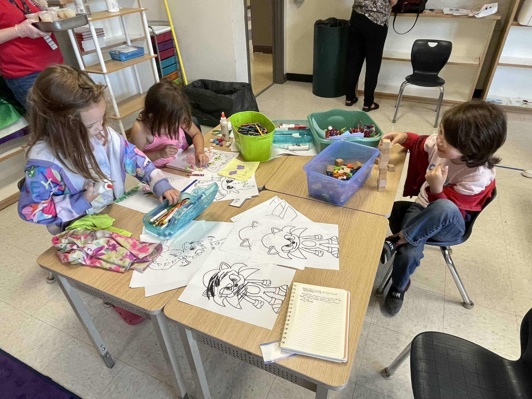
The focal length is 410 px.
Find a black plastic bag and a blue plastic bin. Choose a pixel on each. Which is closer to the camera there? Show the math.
Black plastic bag: pixel (219, 99), depth ≈ 279.5 cm
Blue plastic bin: pixel (332, 183), depth ≈ 123.5 cm
Compare the depths: 123.5 < 279.5
Closer: blue plastic bin
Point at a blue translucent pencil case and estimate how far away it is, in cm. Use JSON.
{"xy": [182, 211], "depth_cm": 117.8}
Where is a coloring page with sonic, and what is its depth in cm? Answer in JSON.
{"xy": [286, 243], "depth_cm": 112.7}
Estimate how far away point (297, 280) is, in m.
1.023
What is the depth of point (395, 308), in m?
1.531
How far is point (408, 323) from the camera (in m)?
1.533
